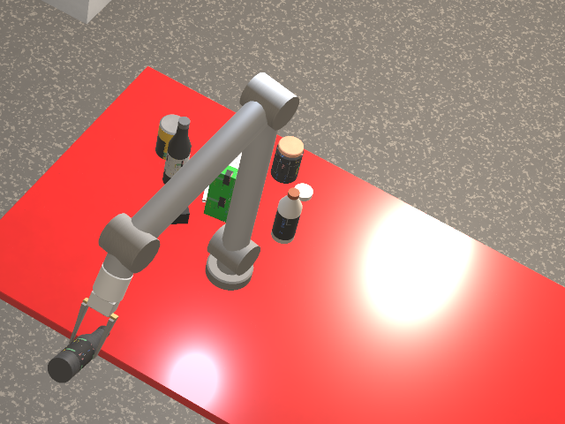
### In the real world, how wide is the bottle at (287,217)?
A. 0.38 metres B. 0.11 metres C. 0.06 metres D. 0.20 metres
C. 0.06 metres

